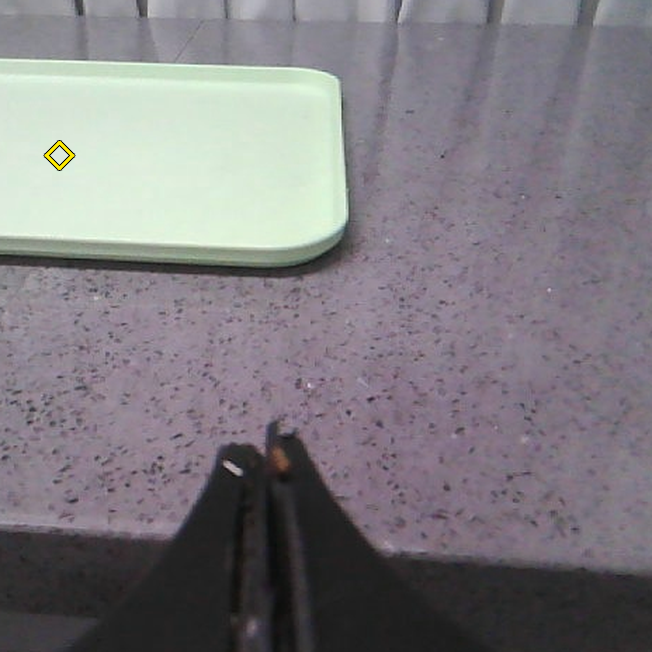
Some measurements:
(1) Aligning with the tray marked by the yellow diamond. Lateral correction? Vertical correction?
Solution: 11.0 cm left / 1.4 cm up.
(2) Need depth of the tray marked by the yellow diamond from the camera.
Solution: About 38.2 cm.
